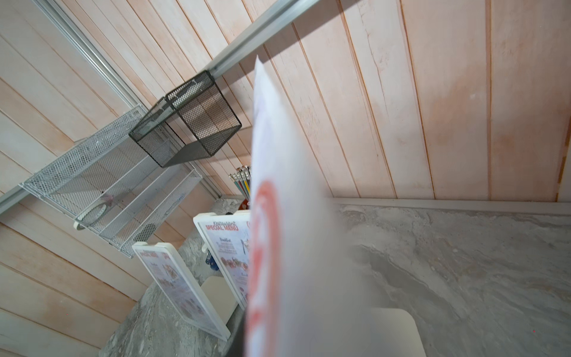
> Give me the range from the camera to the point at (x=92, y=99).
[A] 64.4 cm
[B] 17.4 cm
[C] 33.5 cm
[A]
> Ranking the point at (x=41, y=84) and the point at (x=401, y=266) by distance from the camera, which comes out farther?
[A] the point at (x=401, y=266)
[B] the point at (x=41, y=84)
[B]
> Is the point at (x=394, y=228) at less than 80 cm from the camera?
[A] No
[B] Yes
[B]
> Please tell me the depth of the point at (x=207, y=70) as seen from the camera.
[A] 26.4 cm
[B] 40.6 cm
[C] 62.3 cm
[B]
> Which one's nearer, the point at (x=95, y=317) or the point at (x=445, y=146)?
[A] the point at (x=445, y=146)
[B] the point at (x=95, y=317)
[A]
